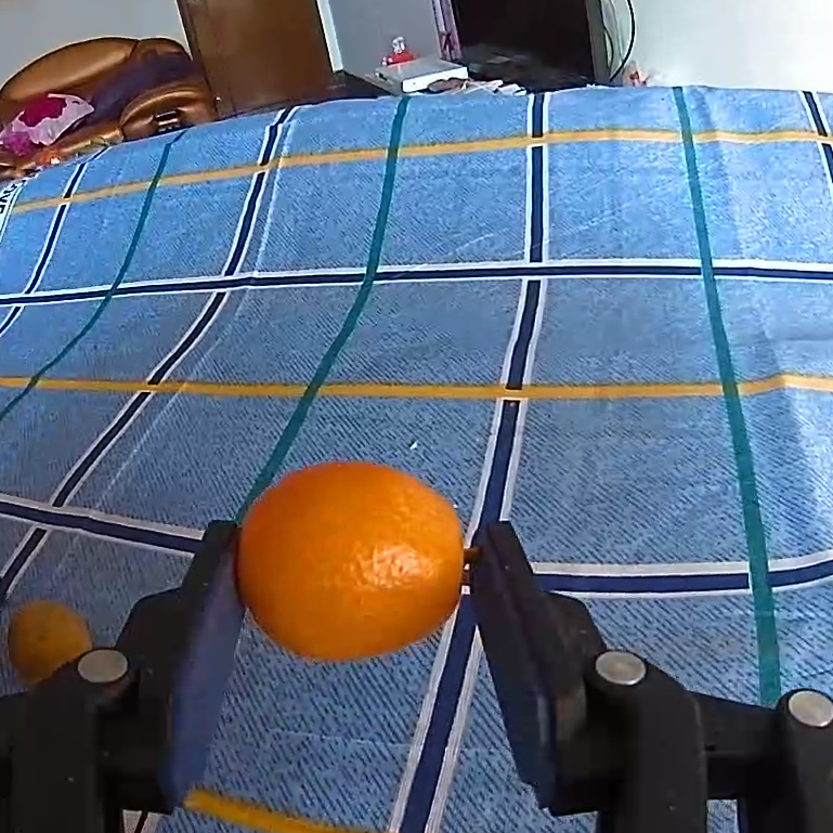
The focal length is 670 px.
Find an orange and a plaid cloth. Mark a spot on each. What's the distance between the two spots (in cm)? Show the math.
Orange: pixel (349, 551), depth ≈ 10.1 cm
Plaid cloth: pixel (692, 337), depth ≈ 23.3 cm
Difference in the image plane ≈ 13.7 cm
Depth difference = 23.3 − 10.1 = 13.2 cm
Straight-line distance = √(difference in the image plane² + depth difference²) = √(13.7² + 13.2²) = 19.0 cm
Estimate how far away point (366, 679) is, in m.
0.155
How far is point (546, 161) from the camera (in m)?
0.311
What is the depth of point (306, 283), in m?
0.322
